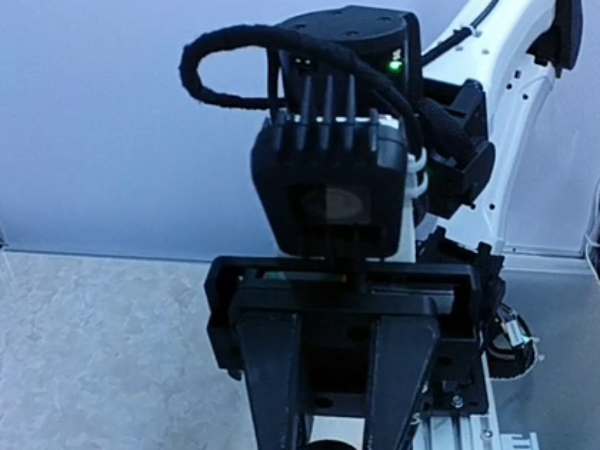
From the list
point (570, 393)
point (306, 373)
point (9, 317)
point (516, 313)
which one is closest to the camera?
point (306, 373)

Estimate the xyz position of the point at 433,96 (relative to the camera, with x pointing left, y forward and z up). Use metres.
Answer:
(-0.079, 0.291, 0.078)

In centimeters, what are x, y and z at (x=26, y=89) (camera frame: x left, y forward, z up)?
(41.7, 68.0, 21.4)

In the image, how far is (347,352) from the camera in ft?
0.556

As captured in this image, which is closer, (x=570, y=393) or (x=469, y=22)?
(x=469, y=22)

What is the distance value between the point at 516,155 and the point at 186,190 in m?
0.481

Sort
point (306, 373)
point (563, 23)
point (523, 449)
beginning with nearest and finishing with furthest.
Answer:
point (306, 373) < point (563, 23) < point (523, 449)

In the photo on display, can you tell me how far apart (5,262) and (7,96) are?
0.265 m

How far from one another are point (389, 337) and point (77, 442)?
432mm

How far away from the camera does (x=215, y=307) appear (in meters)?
0.185

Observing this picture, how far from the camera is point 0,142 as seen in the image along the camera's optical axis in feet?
2.405

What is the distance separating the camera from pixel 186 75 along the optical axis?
14.7 cm

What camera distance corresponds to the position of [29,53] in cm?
64.9

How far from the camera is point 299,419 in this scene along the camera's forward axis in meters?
0.142

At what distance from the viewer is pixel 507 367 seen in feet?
1.685

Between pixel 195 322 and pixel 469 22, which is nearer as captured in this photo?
pixel 469 22

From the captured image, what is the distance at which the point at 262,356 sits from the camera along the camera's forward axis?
0.151 meters

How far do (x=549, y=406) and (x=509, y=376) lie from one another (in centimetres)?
5.7

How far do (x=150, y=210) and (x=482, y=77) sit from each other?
0.587 meters

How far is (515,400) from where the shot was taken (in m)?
0.476

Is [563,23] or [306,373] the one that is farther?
[563,23]

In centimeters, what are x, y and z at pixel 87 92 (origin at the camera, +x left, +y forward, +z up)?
(30.6, 67.4, 19.6)

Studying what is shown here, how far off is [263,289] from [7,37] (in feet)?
2.312
